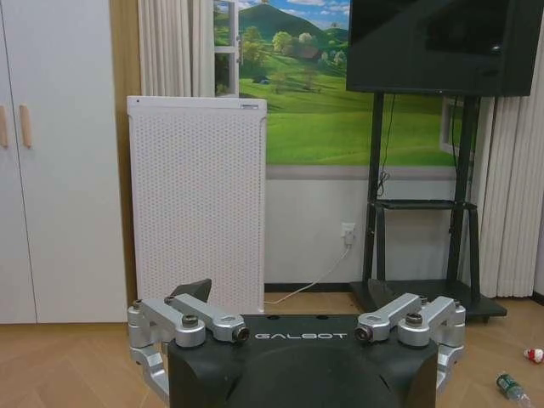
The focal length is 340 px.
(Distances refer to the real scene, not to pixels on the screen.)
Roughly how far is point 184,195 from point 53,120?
1.986ft

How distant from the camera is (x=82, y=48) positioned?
130.6 cm

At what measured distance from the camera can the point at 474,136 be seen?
190.6 cm

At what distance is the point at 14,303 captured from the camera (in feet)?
4.83

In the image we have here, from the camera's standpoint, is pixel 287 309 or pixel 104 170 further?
pixel 287 309

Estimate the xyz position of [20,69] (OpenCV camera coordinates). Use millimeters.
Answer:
(-992, -550, 1305)

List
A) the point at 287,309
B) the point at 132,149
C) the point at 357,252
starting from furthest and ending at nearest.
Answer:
the point at 357,252 > the point at 287,309 > the point at 132,149

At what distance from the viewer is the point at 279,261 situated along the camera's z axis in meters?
2.02

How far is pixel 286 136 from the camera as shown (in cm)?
188.7

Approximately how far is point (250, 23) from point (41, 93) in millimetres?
1062

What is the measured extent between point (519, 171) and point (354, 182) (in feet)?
2.95

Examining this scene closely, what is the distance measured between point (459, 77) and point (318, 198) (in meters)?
0.94

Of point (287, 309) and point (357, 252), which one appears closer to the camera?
point (287, 309)

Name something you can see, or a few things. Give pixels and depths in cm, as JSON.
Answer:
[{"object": "bottle", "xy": [510, 387], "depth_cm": 118.2}]

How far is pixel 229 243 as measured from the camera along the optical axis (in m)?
1.44

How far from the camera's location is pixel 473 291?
1.77 metres

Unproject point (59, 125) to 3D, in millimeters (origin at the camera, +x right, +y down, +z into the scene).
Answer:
(-870, -341, 1350)

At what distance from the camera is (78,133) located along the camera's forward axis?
1359 millimetres
